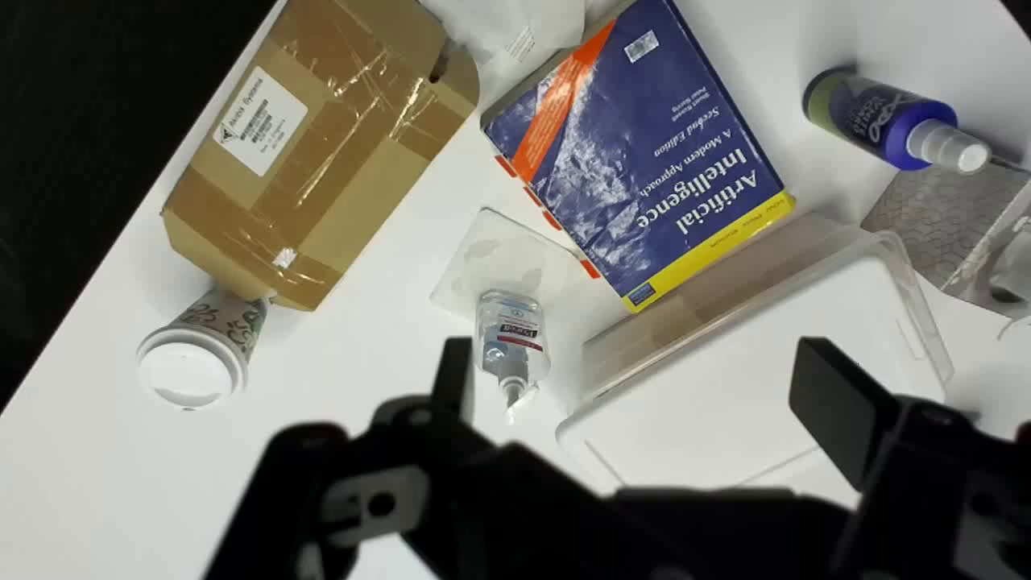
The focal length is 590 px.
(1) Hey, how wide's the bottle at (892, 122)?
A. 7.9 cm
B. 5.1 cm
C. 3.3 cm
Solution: B.
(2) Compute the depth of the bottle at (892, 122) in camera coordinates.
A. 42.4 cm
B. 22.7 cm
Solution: A.
